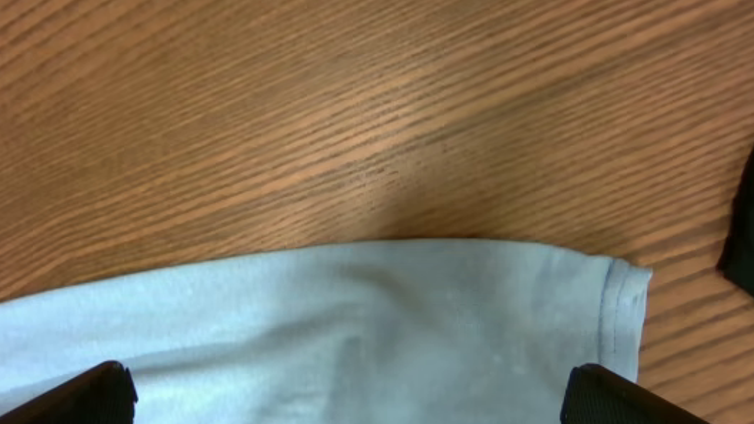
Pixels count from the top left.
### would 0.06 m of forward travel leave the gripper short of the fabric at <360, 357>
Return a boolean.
True

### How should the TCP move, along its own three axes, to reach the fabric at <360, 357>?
Right by 0.005 m, down by 0.085 m, forward by 0.106 m

